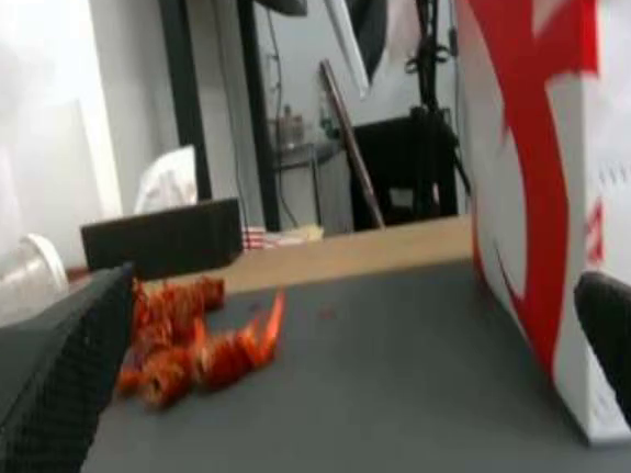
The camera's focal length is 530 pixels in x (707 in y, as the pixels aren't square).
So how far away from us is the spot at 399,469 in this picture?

0.27m

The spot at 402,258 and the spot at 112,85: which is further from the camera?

the spot at 112,85

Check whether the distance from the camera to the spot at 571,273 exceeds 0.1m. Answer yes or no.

yes

